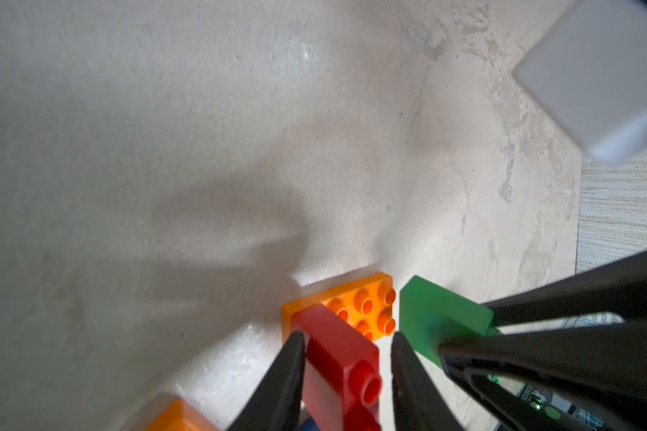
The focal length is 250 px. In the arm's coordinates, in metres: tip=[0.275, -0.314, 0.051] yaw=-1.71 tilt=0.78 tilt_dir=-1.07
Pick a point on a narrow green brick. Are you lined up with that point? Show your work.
Narrow green brick: pixel (438, 316)
Spot straight below the gripper: (350, 345)
Error right in the picture ≈ 0.042 m
Error up in the picture ≈ 0.001 m
Picture right, in the arm's axes = (cos(yaw), sin(yaw)) = (cos(-1.71), sin(-1.71)) = (-0.139, -0.990)
Picture up, in the arm's axes = (-sin(yaw), cos(yaw)) = (0.990, -0.139)
Move = error right * picture right + error up * picture up = 0.042 * (-0.139, -0.990) + 0.001 * (0.990, -0.139) = (-0.005, -0.042) m
Goal = tip + move = (0.275, -0.314) + (-0.005, -0.042) = (0.270, -0.356) m
Distance to move = sqrt((-0.005)^2 + (-0.042)^2) = 0.042 m
Lined up (within 0.02 m)? 0.042 >= 0.02, so no
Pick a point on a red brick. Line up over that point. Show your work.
Red brick: pixel (341, 359)
Spot straight below the gripper: (350, 345)
Error right in the picture ≈ -0.012 m
Error up in the picture ≈ 0.003 m
Picture right, in the arm's axes = (cos(yaw), sin(yaw)) = (cos(-1.71), sin(-1.71)) = (-0.139, -0.990)
Picture up, in the arm's axes = (-sin(yaw), cos(yaw)) = (0.990, -0.139)
Move = error right * picture right + error up * picture up = -0.012 * (-0.139, -0.990) + 0.003 * (0.990, -0.139) = (0.005, 0.011) m
Goal = tip + move = (0.275, -0.314) + (0.005, 0.011) = (0.280, -0.303) m
Distance to move = sqrt(0.005^2 + 0.011^2) = 0.012 m
Lined up already (within 0.02 m)? 0.012 < 0.02, so yes
